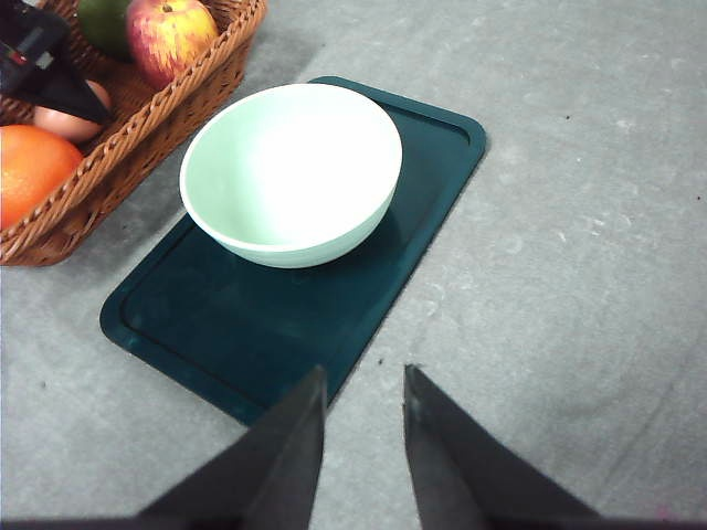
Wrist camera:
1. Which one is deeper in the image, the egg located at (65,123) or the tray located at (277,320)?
egg
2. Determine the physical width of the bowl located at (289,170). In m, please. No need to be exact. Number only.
0.13
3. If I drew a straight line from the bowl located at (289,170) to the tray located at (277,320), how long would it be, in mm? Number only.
110
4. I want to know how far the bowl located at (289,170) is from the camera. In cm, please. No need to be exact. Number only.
35
